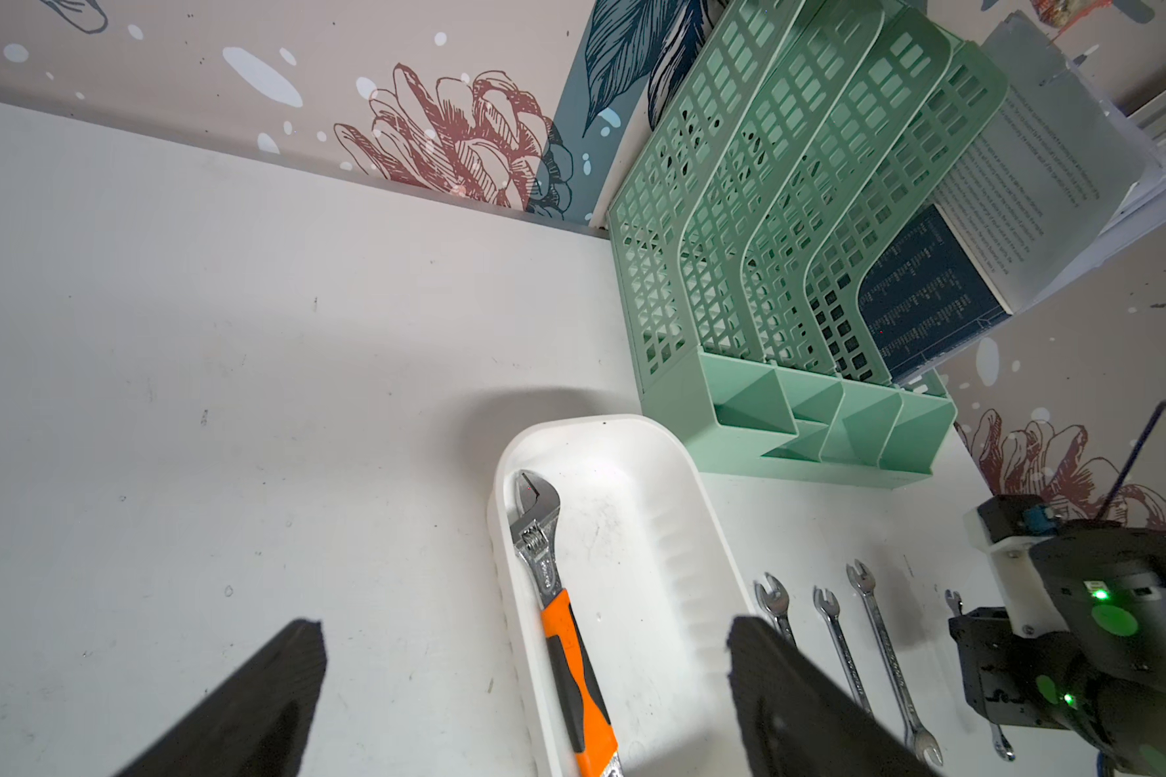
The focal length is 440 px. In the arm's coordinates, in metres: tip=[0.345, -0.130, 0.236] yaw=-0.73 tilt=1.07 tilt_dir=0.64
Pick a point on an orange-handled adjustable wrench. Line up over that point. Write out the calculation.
Orange-handled adjustable wrench: pixel (547, 578)
Going straight down, the gripper lands at: (405, 667)
Gap right in the image ~ 0.093 m
Gap up in the image ~ 0.052 m
Image right, in the arm's axes = (cos(yaw), sin(yaw)) = (cos(-0.73), sin(-0.73)) = (0.745, -0.667)
Image up, in the arm's axes = (-sin(yaw), cos(yaw)) = (0.667, 0.745)
Move = gap right * image right + gap up * image up = 0.093 * (0.745, -0.667) + 0.052 * (0.667, 0.745) = (0.104, -0.023) m
Target = tip + move = (0.345, -0.130) + (0.104, -0.023) = (0.449, -0.153) m
Distance to move = sqrt(0.104**2 + (-0.023)**2) = 0.107 m
Lined up before the move (within 0.02 m)? 0.107 >= 0.02, so no
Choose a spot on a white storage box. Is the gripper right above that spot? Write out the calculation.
White storage box: pixel (628, 544)
Going straight down, the gripper lands at: (405, 667)
Gap right in the image ~ 0.168 m
Gap up in the image ~ 0.082 m
Image right, in the arm's axes = (cos(yaw), sin(yaw)) = (cos(-0.73), sin(-0.73)) = (0.745, -0.667)
Image up, in the arm's axes = (-sin(yaw), cos(yaw)) = (0.667, 0.745)
Move = gap right * image right + gap up * image up = 0.168 * (0.745, -0.667) + 0.082 * (0.667, 0.745) = (0.180, -0.051) m
Target = tip + move = (0.345, -0.130) + (0.180, -0.051) = (0.525, -0.181) m
Distance to move = sqrt(0.180**2 + (-0.051)**2) = 0.187 m
Lined up (within 0.02 m)? 0.187 >= 0.02, so no
